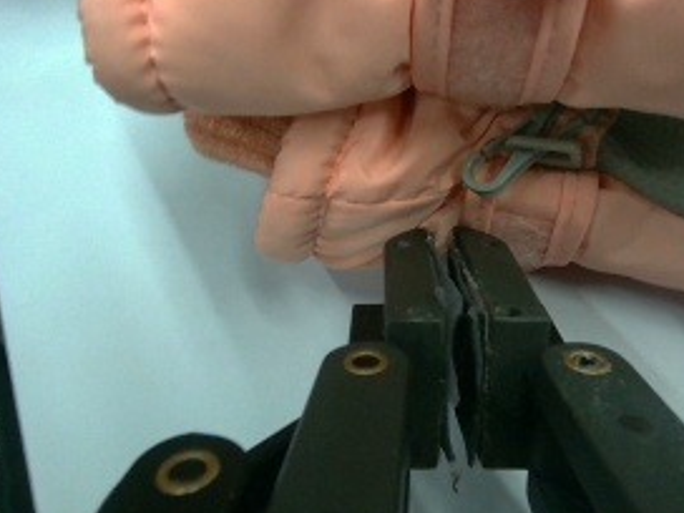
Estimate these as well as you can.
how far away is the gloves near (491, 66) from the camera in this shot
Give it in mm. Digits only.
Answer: 89
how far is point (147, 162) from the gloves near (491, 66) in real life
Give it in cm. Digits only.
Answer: 11.0
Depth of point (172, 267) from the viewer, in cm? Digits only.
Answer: 14.5
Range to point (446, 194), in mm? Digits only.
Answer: 96
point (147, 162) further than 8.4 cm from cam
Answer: Yes
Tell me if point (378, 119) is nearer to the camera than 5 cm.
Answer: No
